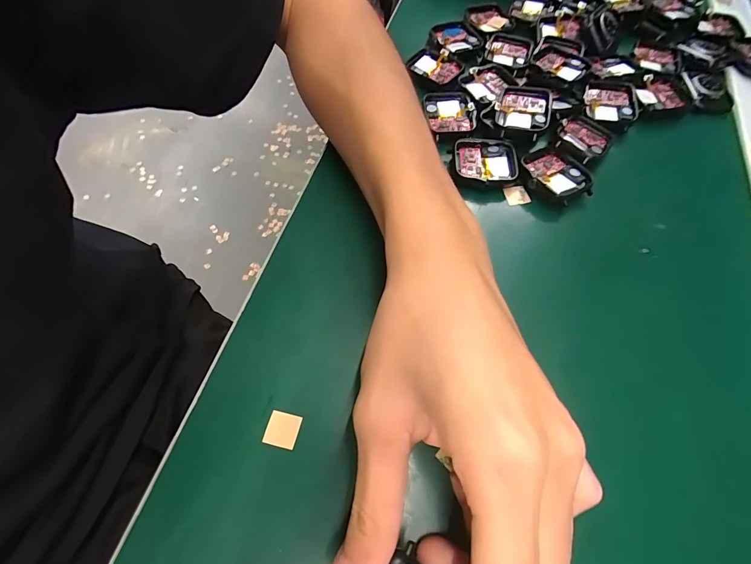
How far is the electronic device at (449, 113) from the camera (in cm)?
27.3
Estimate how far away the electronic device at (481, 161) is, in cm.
25.1
